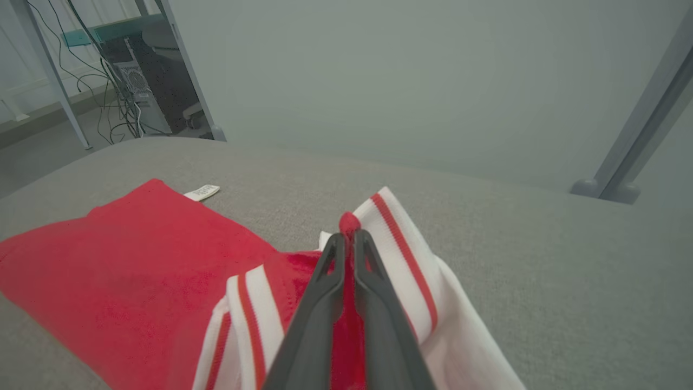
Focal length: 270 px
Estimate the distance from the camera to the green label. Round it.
I don't see a green label.

Give a pixel on a white label, and its distance along the optical axis in cm.
(x=201, y=192), 31 centimetres

Distance from camera: which is greater, pixel (x=90, y=171) or pixel (x=124, y=261)?
Pixel (x=90, y=171) is deeper.

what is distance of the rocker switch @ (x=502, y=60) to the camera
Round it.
I can't see the rocker switch here.

Point to the garment.
(x=125, y=265)

